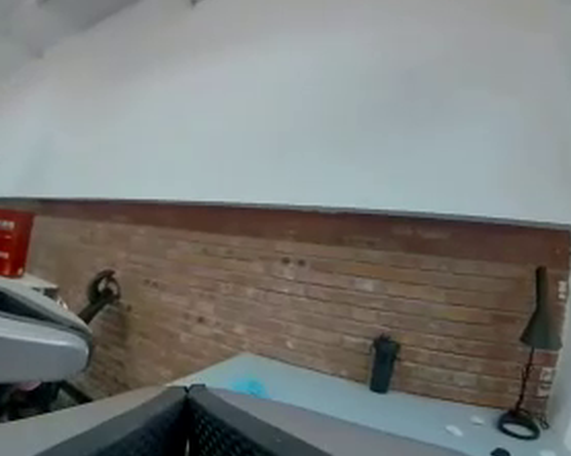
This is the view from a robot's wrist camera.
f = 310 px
Is distance camera to the spot at pixel column 58, row 146 smaller than 0.9 metres? (Y/N)
N.
How far away does the spot at pixel column 11, row 251 sit from the point where this was shot (metres)?
1.56
How far is the spot at pixel column 99, row 15 from me, looking through this camera (metres)?
1.79
Which of the spot at pixel column 413, row 405 and the spot at pixel column 142, row 381 is the camera farther from?
spot at pixel column 142, row 381
Looking at this photo, is the spot at pixel column 284, row 245 farther from the camera than the spot at pixel column 1, row 124? (Y/N)
N.
What distance is there between the spot at pixel column 413, row 405 and the spot at pixel column 284, row 245 (metres)?
0.79
What's the spatial distance between the spot at pixel column 99, row 15 and the spot at pixel column 1, row 124 (metres)?
1.59
